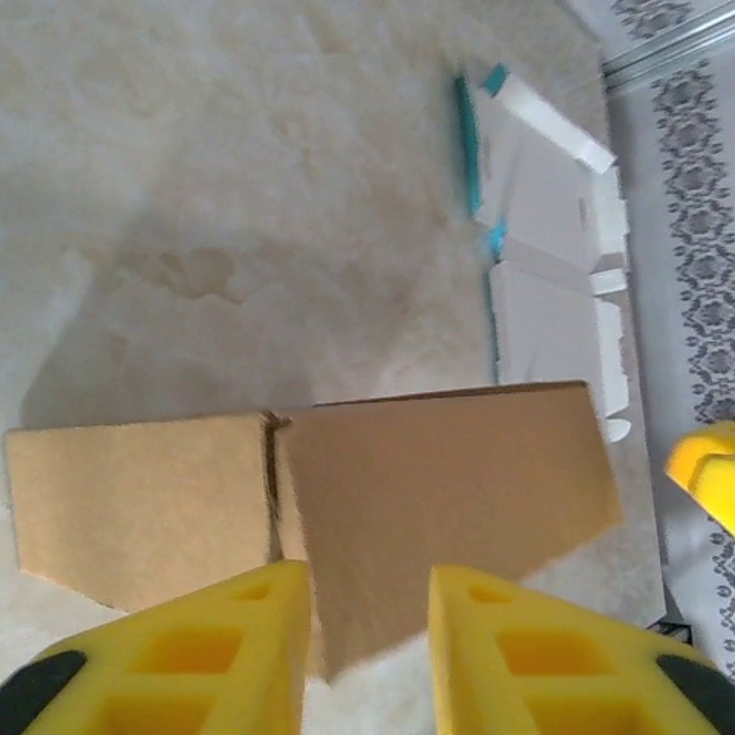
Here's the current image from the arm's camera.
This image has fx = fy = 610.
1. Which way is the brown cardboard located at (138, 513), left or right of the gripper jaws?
left
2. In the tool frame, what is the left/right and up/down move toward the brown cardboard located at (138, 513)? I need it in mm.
left 59 mm, down 28 mm
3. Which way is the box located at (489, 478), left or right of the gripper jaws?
right
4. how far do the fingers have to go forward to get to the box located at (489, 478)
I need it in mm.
roughly 67 mm
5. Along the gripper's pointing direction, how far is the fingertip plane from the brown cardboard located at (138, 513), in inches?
roughly 2.1 in
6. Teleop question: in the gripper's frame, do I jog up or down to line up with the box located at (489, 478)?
down
